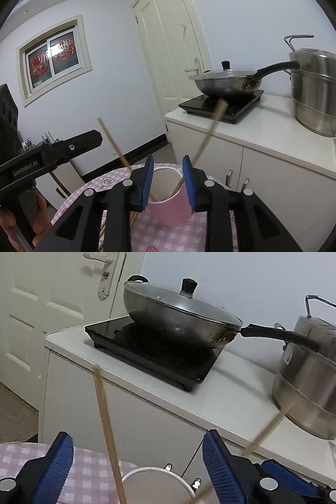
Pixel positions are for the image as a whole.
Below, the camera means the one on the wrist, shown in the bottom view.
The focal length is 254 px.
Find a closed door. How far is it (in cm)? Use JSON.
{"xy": [70, 262], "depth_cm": 102.8}
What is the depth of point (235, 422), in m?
0.44
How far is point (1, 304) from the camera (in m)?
1.33
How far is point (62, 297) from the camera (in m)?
1.11
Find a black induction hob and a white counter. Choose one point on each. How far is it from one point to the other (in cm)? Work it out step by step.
Black induction hob: pixel (156, 352), depth ≈ 54.5 cm
White counter: pixel (238, 396), depth ≈ 54.6 cm
Gap in the image plane ≈ 21.4 cm
Depth gap = 54.6 - 54.5 = 0.1 cm
Total distance = √(gap in the image plane² + depth gap²) = √(21.4² + 0.1²) = 21.4 cm
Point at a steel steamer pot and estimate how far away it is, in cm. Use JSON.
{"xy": [327, 380], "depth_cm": 43.4}
